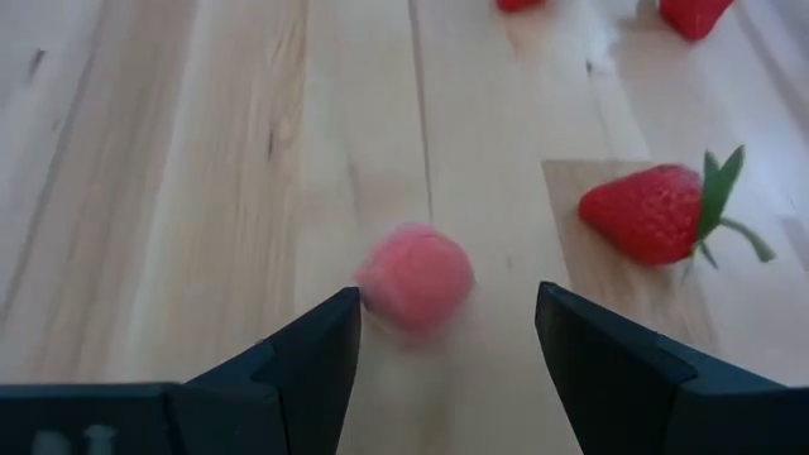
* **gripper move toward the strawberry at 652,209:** right by 0.063 m, then up by 0.020 m, then forward by 0.021 m
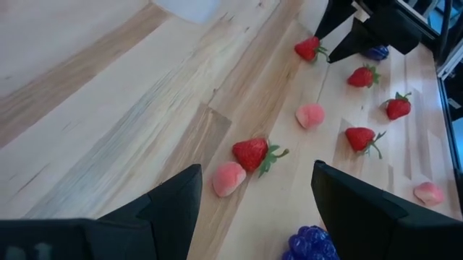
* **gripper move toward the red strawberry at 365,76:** right by 0.196 m, then up by 0.013 m, then forward by 0.277 m
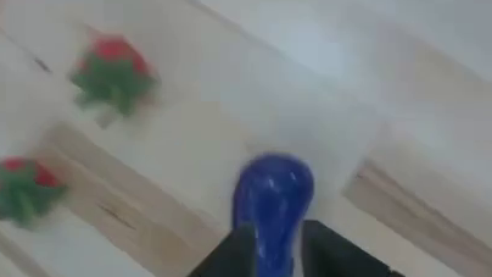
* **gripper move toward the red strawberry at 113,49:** left by 0.072 m, then up by 0.042 m, then forward by 0.103 m
